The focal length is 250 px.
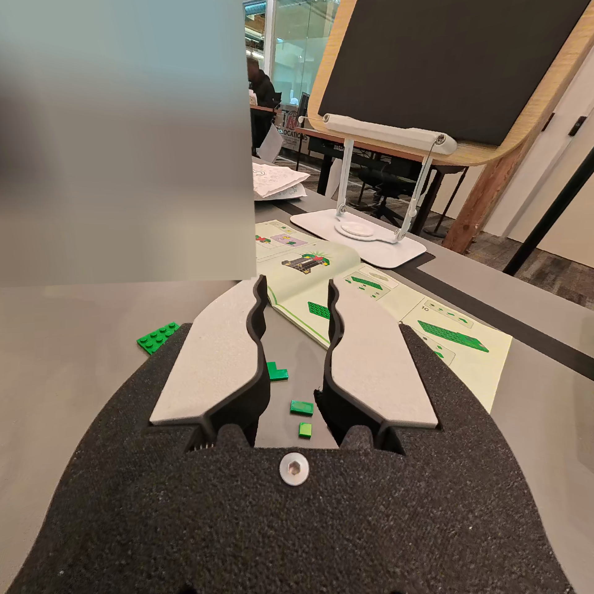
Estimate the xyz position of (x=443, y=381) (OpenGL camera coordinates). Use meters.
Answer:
(0.042, -0.024, -0.072)

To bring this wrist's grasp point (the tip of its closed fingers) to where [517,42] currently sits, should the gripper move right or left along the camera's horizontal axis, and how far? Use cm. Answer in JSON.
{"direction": "right", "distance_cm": 23.3}

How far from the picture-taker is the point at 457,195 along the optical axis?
10.480 feet

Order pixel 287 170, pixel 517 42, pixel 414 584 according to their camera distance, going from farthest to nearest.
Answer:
pixel 287 170 → pixel 517 42 → pixel 414 584

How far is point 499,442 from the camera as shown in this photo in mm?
58

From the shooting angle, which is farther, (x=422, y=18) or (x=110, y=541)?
(x=422, y=18)

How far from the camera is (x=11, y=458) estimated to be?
13.1cm

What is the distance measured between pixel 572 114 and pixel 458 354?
142.89 inches

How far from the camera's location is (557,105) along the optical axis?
93.06 inches

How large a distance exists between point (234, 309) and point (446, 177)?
13.217 feet

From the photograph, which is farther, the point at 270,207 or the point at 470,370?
the point at 270,207

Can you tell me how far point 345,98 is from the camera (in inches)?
15.50

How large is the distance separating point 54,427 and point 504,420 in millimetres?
306

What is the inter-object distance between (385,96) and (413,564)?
466mm

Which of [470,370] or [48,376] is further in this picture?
[470,370]

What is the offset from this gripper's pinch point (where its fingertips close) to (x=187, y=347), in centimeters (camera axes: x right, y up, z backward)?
(-3.6, -2.6, 6.1)

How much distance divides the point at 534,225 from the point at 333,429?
386.7 cm

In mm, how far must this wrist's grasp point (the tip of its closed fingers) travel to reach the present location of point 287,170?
517

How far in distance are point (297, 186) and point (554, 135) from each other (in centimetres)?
339.3

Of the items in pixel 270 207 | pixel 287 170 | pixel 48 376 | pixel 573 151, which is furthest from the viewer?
pixel 573 151

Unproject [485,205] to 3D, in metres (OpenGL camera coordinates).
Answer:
(1.480, 0.719, -1.959)

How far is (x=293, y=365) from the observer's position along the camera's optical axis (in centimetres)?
20.6

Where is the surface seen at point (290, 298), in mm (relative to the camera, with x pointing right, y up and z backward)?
(-7, -2, -276)

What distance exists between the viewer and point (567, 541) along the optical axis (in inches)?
5.40

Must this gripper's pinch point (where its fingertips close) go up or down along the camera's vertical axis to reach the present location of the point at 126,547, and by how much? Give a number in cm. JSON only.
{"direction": "down", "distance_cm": 5.0}

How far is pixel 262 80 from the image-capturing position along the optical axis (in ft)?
9.848

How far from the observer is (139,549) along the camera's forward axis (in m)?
0.040
